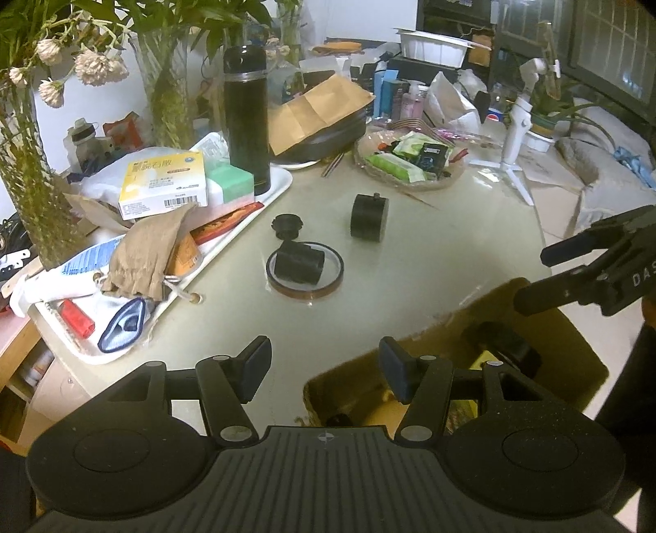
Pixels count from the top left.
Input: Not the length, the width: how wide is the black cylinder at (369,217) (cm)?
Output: Approximately 4.4 cm
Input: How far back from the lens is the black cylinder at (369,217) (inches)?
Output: Approximately 14.2 in
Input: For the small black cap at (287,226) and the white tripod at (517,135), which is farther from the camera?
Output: The white tripod
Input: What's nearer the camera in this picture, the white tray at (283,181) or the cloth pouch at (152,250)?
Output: The cloth pouch
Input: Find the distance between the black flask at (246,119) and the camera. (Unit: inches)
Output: Approximately 15.2 in
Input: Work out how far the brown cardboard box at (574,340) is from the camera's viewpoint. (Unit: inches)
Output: Approximately 7.8 in
